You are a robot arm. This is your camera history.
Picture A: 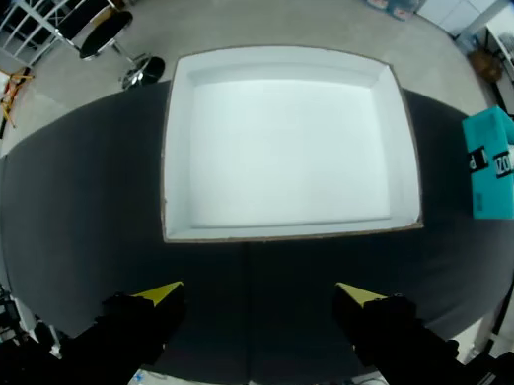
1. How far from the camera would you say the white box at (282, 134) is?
About 14.1 in
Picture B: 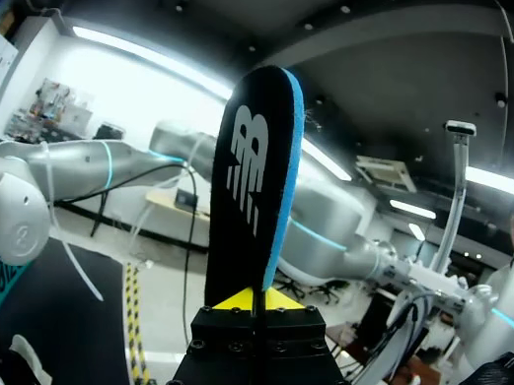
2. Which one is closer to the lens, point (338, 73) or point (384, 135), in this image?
Point (338, 73)
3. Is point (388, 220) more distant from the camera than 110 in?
Yes
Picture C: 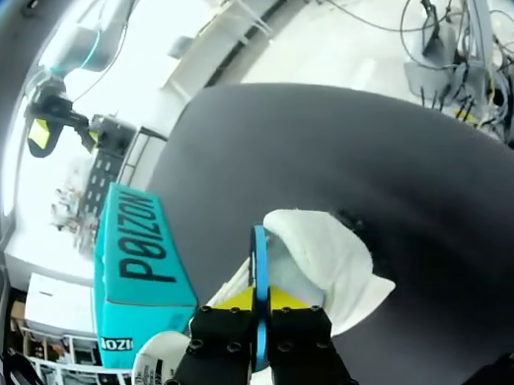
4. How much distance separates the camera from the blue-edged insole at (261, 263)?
About 4.4 in
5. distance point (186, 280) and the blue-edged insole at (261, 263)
About 11.3 in
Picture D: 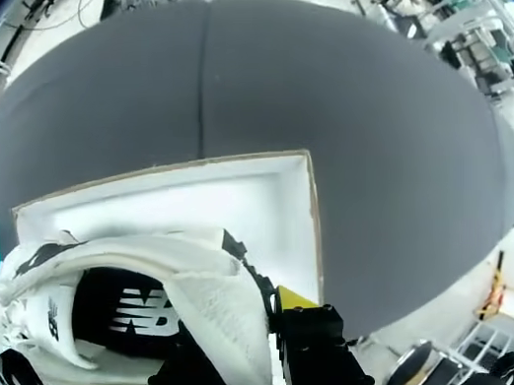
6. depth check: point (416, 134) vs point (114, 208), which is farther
Point (416, 134)
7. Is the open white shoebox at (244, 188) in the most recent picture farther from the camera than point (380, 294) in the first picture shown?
No
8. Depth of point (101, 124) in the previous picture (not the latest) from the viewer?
About 71.7 in
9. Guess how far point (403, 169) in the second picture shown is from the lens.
About 103.9 in
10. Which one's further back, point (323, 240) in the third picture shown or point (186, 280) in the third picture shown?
Point (186, 280) in the third picture shown
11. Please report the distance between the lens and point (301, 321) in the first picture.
About 13.0 in
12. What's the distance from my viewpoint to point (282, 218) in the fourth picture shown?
About 10.3 in
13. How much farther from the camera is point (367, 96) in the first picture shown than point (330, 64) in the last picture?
2.8 in
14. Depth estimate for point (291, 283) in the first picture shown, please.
About 13.3 in
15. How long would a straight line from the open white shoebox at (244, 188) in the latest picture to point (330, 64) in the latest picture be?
About 10.2 in
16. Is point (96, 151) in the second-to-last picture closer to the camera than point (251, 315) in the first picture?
No
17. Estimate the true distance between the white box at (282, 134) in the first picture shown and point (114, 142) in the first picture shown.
About 13.9 in
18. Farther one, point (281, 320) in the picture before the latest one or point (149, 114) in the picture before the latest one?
Point (149, 114) in the picture before the latest one
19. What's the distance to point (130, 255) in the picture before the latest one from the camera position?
About 12.1 in
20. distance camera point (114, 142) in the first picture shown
About 14.5 in
